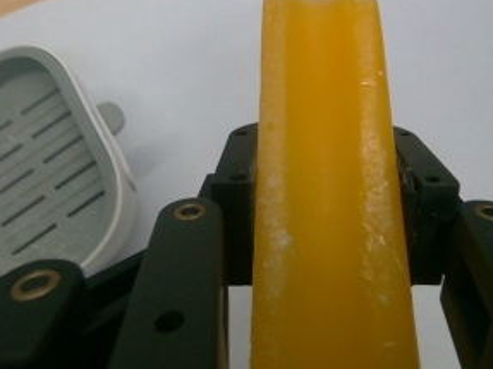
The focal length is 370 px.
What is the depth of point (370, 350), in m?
0.068
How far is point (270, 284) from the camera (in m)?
0.072
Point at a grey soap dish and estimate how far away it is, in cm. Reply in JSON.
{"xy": [33, 201], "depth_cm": 18.1}
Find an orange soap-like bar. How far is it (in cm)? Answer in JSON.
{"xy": [332, 296], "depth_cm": 7.2}
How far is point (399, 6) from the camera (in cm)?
28.8
